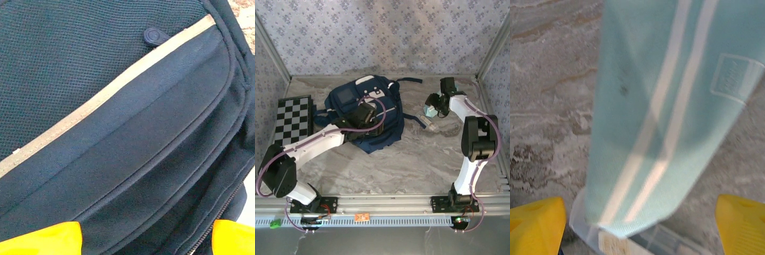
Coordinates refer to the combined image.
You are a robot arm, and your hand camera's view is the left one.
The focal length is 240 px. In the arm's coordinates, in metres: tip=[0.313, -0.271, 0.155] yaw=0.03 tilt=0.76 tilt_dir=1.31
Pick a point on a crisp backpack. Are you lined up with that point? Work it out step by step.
Crisp backpack: pixel (98, 121)
Spot straight below the gripper: (116, 222)
Offset right in the image ≈ -0.015 m
Offset up in the image ≈ 0.064 m
Image right, in the arm's axes = (cos(yaw), sin(yaw)) = (cos(0.03), sin(0.03)) = (1.000, 0.030)
Image up, in the arm's axes = (-sin(yaw), cos(yaw)) = (-0.030, 1.000)
Move = offset right · image right + offset up · image up = -0.015 · (1.000, 0.030) + 0.064 · (-0.030, 1.000) = (-0.017, 0.064) m
Target = tip + move = (0.313, -0.271) + (-0.017, 0.064) = (0.296, -0.207) m
Distance to move = √((-0.017)² + 0.064²) = 0.066 m
Lined up (within 0.02 m)? 0.066 ≥ 0.02, so no
